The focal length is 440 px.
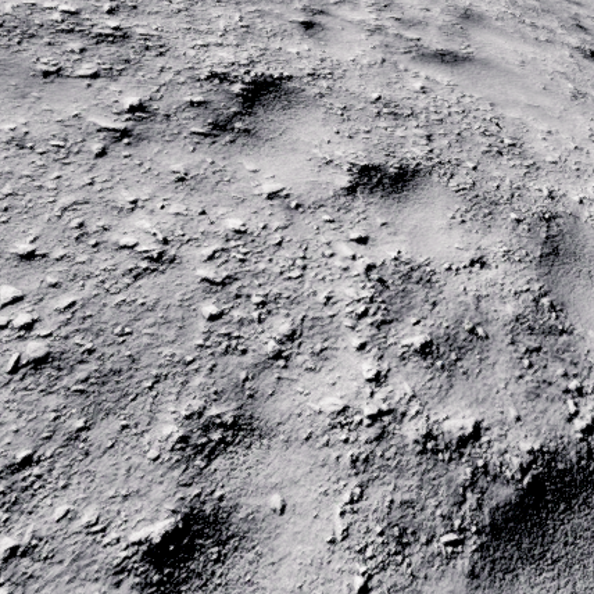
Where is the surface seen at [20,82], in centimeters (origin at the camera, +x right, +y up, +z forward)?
(-147, 113, 248)

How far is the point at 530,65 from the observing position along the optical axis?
4.99 meters

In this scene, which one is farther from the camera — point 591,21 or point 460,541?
point 591,21

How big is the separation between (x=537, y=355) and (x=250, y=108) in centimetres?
220

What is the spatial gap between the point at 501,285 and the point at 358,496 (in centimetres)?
150

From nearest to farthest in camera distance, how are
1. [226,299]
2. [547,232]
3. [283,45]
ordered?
[226,299] < [547,232] < [283,45]

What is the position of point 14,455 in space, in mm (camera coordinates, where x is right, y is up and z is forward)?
(-876, -496, 1349)

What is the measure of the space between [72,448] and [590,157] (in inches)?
169

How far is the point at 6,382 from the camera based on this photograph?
4.88 ft

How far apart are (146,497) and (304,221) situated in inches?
60.2

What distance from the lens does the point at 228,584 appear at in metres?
1.25

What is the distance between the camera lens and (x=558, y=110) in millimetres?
4316

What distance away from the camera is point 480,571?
4.71ft

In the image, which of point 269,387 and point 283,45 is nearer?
point 269,387

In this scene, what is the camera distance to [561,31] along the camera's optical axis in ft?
21.9

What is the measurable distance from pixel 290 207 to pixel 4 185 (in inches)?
51.8

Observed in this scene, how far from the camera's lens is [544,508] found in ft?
5.37

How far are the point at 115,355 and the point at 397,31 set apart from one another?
4.33 meters

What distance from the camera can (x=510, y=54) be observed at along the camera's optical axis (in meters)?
5.03

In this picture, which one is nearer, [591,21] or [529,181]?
[529,181]

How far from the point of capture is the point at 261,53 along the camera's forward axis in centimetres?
338

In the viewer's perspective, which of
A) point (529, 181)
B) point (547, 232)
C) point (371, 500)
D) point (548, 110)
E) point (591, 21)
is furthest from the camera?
point (591, 21)

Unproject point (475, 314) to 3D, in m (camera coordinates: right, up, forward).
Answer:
(0.90, -0.09, 2.24)
